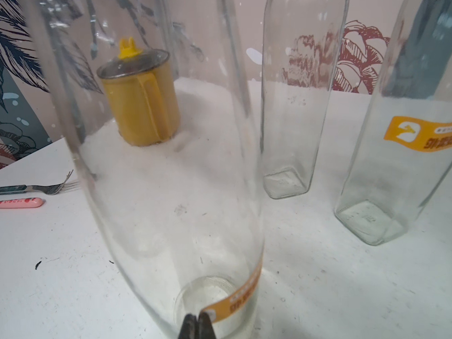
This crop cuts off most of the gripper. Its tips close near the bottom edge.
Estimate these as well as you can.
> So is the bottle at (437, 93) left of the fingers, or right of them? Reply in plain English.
Relative to the end effector, the bottle at (437, 93) falls on the right.
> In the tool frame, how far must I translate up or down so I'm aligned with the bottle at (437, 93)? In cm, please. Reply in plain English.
The up/down move of the end effector in its own frame that lines it up with the bottle at (437, 93) is 7.8 cm up.
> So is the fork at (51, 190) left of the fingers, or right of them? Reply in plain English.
Relative to the end effector, the fork at (51, 190) falls on the left.
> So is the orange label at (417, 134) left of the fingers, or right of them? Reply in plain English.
Relative to the end effector, the orange label at (417, 134) falls on the right.
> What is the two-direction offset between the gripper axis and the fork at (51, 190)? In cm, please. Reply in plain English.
The in-plane displacement from the gripper axis to the fork at (51, 190) amounts to 24.4 cm left and 7.3 cm down.
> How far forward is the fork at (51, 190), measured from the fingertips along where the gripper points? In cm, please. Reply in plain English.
Along where the gripper points, the separation between its tips and the fork at (51, 190) is 27.6 cm.
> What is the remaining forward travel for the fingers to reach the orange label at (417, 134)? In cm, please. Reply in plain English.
Looking down the gripper's axis, the fingertips are behind the orange label at (417, 134) by 9.2 cm.
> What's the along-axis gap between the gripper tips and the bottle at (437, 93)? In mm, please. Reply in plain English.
Only counting the approach direction, the bottle at (437, 93) is forward of the fingertip plane by 87 mm.
